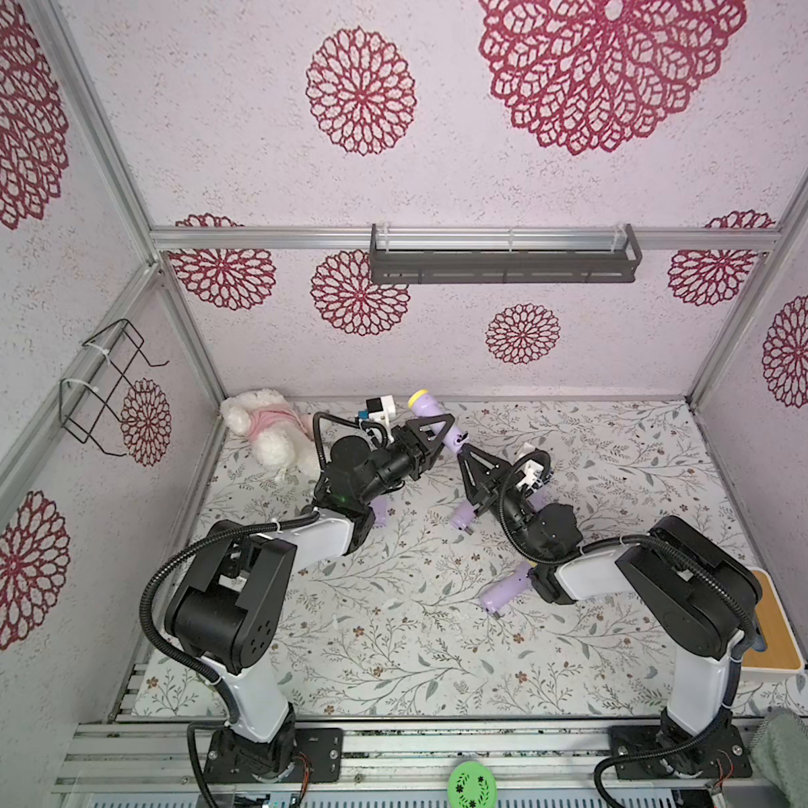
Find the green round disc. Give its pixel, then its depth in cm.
(471, 784), 69.2 cm
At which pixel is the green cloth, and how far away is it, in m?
(806, 776), 0.713 m
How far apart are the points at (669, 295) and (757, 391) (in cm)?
27.3
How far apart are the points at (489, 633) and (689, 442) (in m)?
0.653
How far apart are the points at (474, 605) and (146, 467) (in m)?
0.678
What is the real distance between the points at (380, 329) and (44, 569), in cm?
74.0
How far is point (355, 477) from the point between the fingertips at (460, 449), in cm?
19.8
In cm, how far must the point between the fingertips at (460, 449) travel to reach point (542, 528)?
19.8
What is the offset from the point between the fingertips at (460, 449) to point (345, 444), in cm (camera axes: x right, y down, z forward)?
-16.9, -0.7, -11.3
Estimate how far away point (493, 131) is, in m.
0.818
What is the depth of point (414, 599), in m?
0.916
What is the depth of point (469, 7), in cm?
70.0
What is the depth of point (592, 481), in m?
1.083
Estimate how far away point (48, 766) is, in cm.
72.3
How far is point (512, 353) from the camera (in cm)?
118.5
